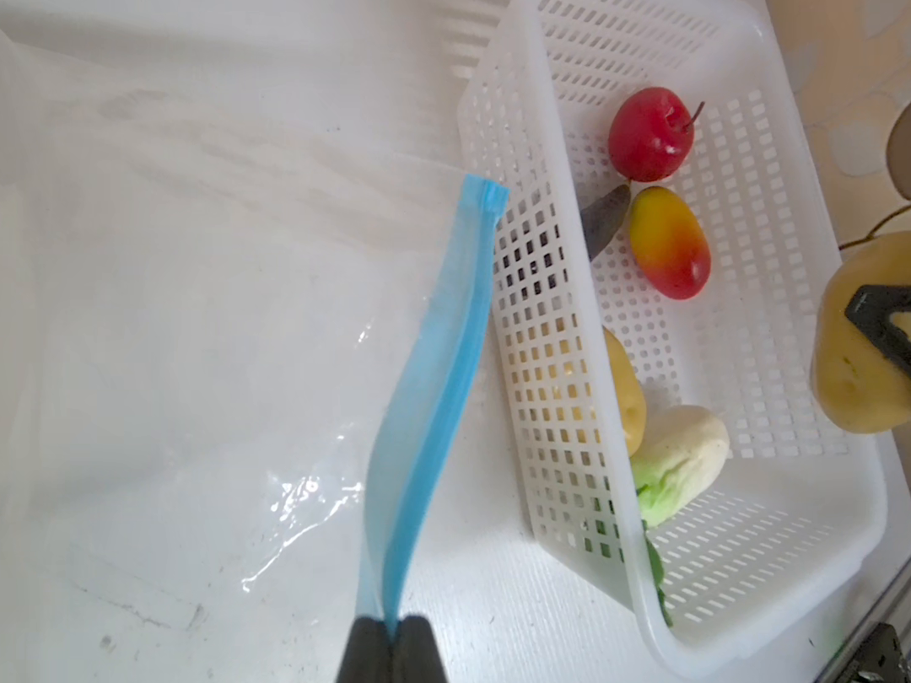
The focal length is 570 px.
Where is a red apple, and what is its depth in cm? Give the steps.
Position in the image: (649, 133)
Edge pixels: (615, 117), (688, 154)
Apparent size = sqrt((688 - 615)**2 + (154 - 117)**2) = 82 px
Real size ~ 5.8 cm
Depth = focal length * real size / apparent size = 570 * 5.8 / 82 = 40.3 cm
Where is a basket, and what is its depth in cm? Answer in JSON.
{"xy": [610, 28], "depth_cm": 35.9}
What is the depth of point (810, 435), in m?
0.394
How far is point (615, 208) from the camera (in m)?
0.391
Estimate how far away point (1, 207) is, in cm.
23.5
